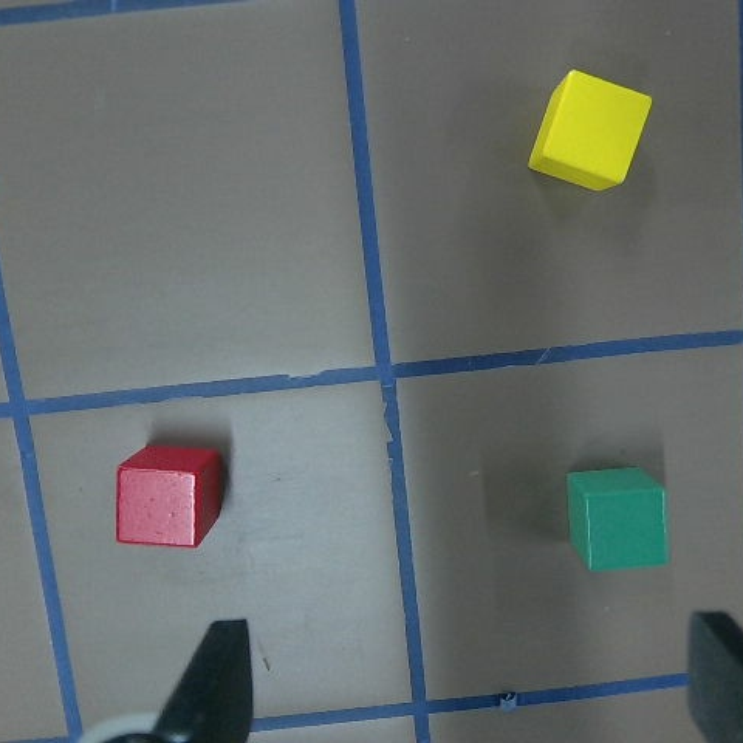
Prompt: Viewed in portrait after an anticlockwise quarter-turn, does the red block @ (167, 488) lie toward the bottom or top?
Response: bottom

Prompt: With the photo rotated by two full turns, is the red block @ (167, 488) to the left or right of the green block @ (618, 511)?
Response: left

